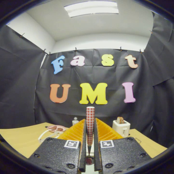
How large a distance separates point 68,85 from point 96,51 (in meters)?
0.754

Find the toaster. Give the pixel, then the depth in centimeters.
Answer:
[121, 127], 49.8 centimeters

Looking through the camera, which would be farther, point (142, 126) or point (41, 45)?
point (41, 45)

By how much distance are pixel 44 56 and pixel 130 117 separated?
1.750 meters

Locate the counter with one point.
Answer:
(25, 137)

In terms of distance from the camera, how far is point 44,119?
909mm

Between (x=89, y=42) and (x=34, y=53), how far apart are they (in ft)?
3.861

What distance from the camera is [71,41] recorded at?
1.620m

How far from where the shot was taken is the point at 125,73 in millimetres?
967

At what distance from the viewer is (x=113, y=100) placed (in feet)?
2.943

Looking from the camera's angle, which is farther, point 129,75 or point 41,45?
point 41,45

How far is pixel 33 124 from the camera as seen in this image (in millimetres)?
819

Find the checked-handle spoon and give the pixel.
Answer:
[90, 121]

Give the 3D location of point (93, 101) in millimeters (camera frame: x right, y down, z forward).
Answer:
(80, 207, 929)

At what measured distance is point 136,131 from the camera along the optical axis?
546 millimetres

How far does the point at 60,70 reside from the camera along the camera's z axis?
43.60 inches

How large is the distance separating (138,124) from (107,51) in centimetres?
133.1

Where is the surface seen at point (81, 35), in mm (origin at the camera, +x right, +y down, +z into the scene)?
(-166, -1621, 1679)

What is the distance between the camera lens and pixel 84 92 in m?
0.975
